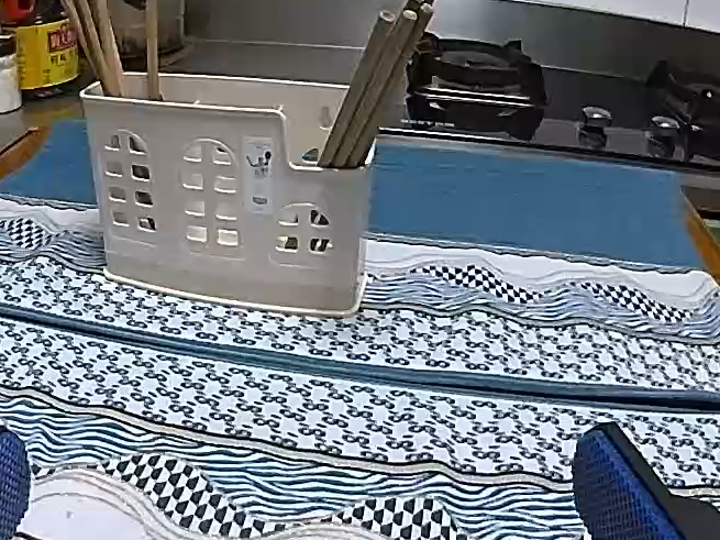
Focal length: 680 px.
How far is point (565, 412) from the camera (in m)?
0.375
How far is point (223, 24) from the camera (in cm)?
126.2
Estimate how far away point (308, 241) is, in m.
0.437
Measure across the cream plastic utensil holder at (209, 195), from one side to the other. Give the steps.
Real size ≈ 15.5 cm
Edges: (215, 299), (229, 78)
Apparent size = sqrt((229 - 215)^2 + (299 - 78)^2) = 221 px
